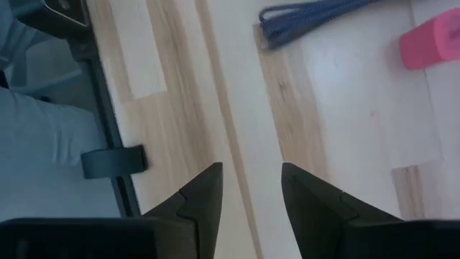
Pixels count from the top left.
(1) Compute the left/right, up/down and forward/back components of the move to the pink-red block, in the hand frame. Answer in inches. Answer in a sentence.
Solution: It needs 5.2 inches right, 2.2 inches up and 3.2 inches forward.
